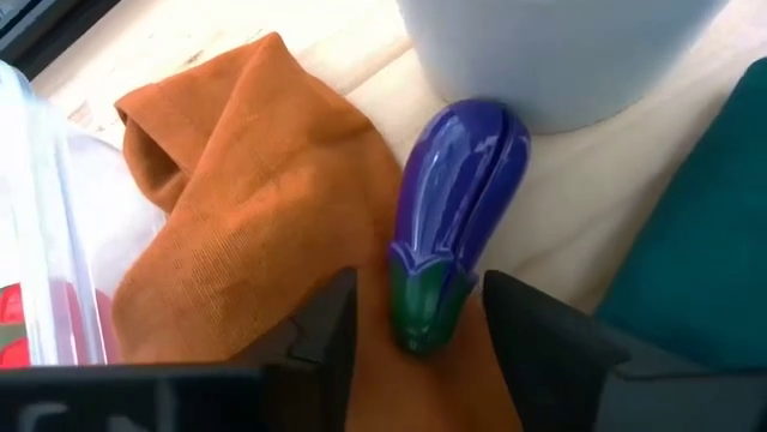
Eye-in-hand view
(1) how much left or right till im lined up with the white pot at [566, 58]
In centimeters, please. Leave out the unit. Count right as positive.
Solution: 3.3
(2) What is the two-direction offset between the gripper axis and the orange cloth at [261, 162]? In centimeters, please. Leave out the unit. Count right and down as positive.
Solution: (-4.5, -3.1)
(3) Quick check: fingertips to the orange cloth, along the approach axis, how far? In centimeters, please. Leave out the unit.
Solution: 1.6
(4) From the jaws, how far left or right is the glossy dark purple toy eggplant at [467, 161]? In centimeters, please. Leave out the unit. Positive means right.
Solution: 1.2
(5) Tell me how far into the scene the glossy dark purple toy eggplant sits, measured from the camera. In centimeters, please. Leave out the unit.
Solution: 9.9
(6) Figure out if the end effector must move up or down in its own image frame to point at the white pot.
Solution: up
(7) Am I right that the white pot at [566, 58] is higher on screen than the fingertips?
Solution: yes
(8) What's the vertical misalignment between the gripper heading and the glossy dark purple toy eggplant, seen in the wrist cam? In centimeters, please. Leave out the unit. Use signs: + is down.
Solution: -3.5
